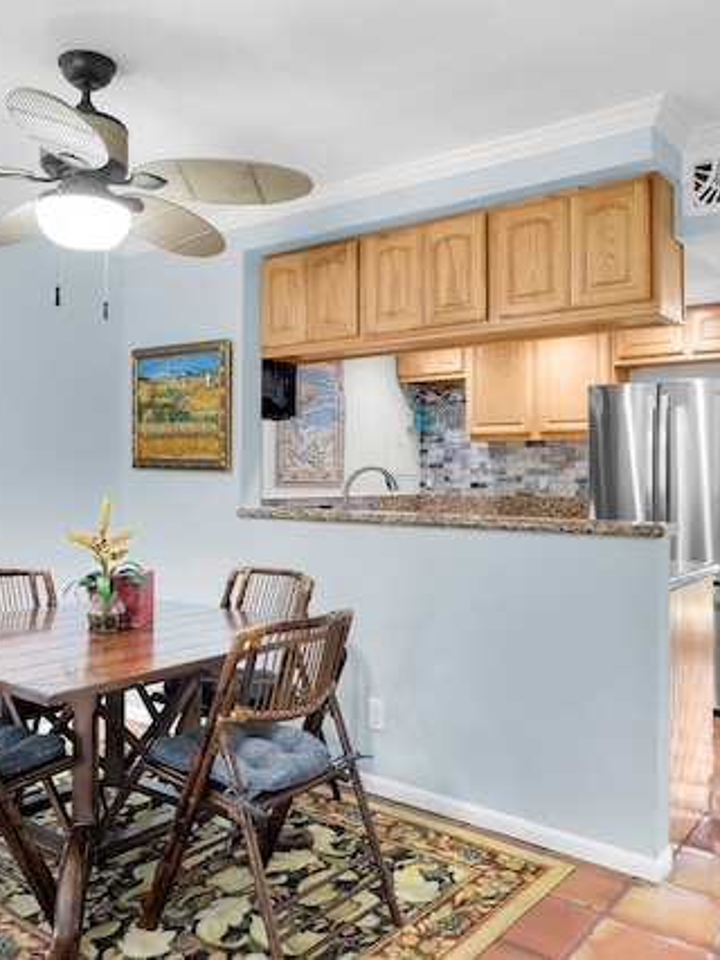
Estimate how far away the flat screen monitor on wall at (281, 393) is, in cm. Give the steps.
Endpoints: (279, 360), (278, 421)
True span: about 28.3 cm
Span in pixels = sqrt((279 - 278)^2 + (421 - 360)^2) = 61 px
Focal length: about 840 px
Depth = focal length * true span / span in pixels = 840 * 28.3 / 61 = 389.7 cm
